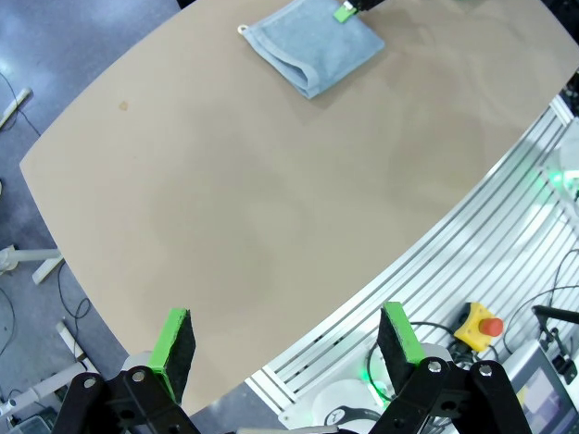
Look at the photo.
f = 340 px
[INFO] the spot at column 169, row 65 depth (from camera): 53.2 cm.
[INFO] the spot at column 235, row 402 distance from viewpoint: 131.5 cm.
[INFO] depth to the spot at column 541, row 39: 53.1 cm.
